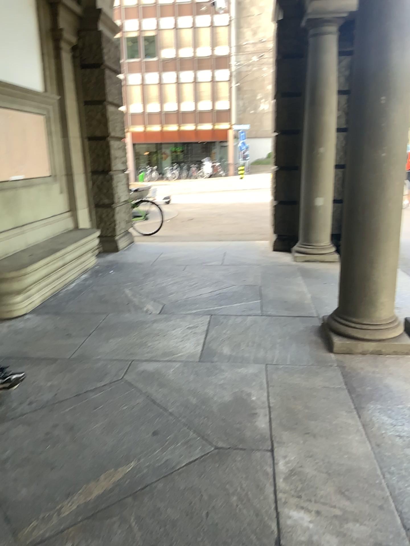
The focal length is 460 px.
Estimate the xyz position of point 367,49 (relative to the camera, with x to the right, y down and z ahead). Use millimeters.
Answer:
(1119, -1497, 3123)

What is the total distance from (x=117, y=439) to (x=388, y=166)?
2.48 metres

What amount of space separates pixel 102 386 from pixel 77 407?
28cm

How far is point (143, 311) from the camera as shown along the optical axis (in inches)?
171

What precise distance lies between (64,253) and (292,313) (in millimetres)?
2540

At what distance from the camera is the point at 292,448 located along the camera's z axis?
2.33 metres

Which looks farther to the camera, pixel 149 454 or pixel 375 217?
pixel 375 217

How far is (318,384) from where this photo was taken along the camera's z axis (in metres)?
2.97

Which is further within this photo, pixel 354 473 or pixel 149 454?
pixel 149 454

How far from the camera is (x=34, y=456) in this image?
2.29 metres

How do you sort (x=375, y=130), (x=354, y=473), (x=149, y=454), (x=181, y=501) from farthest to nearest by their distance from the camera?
1. (x=375, y=130)
2. (x=149, y=454)
3. (x=354, y=473)
4. (x=181, y=501)

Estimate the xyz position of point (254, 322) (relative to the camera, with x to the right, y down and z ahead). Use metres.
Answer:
(0.44, 0.49, 4.05)

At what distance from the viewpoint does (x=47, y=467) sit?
2211 millimetres

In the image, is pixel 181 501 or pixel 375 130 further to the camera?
pixel 375 130

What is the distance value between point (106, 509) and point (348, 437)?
1269mm

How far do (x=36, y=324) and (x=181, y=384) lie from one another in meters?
1.75

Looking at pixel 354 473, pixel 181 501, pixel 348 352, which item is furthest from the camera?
pixel 348 352

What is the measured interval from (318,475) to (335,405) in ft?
2.16

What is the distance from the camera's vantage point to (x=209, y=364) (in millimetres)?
3264

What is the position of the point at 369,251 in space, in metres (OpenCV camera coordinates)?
(1.21, -0.11, 3.33)

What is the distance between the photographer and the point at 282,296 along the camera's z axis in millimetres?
4699

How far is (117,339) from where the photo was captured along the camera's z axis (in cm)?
373

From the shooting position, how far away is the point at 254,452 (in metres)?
2.31
